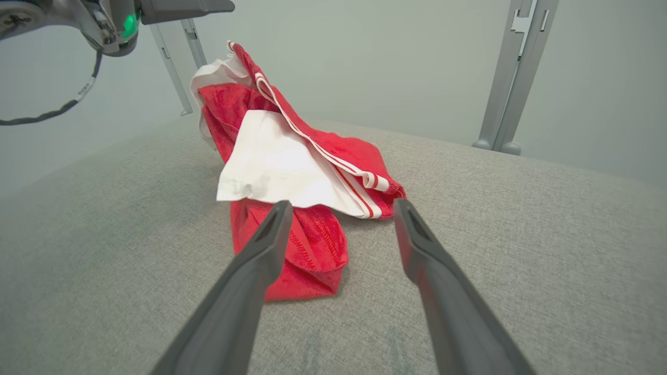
**Question:** Between the point at <324, 289> and the point at <182, 309>, how far is it? I need it in cm. Answer in JSON.
**Answer:** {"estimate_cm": 11}

**Question:** Checking: how far is the point at <182, 309> from my camera right now? I need it in cm. Answer in JSON.
**Answer:** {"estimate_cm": 20}

**Question:** depth from camera for the point at <324, 289>
I need it in cm. Answer in JSON.
**Answer:** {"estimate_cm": 19}

